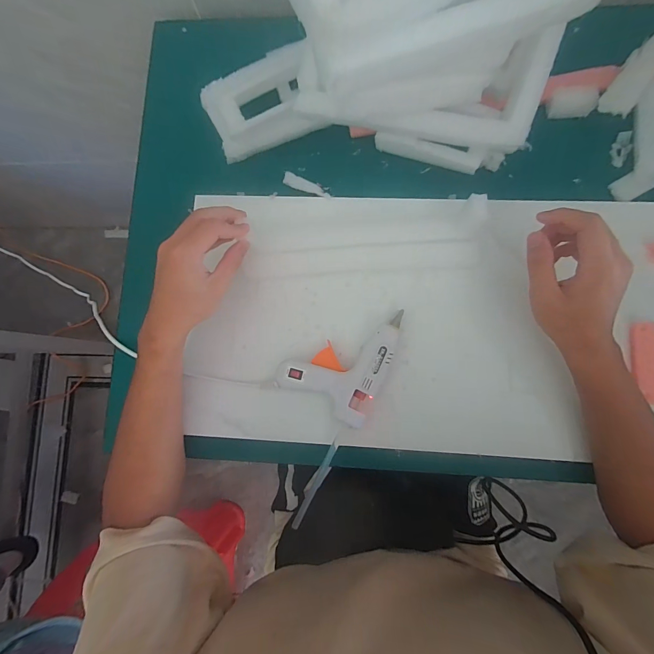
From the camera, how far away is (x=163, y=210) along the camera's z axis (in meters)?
0.45

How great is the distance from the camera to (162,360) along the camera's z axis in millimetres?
330

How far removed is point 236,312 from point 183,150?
24.5cm

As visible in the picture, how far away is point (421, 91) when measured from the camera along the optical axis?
0.33 m

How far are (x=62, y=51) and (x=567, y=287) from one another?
843 mm

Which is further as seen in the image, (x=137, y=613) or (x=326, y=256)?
(x=326, y=256)

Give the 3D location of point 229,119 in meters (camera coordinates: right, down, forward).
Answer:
(-0.114, -0.244, 0.387)

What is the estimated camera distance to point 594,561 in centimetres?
34.2

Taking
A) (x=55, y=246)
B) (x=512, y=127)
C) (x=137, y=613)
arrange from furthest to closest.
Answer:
(x=55, y=246) → (x=512, y=127) → (x=137, y=613)

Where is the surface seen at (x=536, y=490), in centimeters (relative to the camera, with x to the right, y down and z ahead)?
(65.9, 51.5, 103.7)

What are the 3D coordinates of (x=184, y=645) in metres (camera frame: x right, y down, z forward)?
(-0.113, 0.252, 0.262)

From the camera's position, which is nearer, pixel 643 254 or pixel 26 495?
pixel 643 254

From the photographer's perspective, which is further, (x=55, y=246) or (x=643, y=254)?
(x=55, y=246)

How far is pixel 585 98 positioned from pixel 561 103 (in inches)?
0.98

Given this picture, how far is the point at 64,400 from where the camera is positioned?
3.950ft

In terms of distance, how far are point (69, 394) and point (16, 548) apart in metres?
0.47

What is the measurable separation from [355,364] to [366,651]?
23.7 cm

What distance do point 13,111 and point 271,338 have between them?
2.662 feet

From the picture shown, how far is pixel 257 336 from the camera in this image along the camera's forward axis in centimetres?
39.6

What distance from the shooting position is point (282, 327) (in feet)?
1.31

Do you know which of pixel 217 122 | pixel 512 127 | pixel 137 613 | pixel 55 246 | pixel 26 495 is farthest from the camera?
pixel 55 246

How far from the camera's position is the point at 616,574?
1.030ft

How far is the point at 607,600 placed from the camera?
0.28 metres
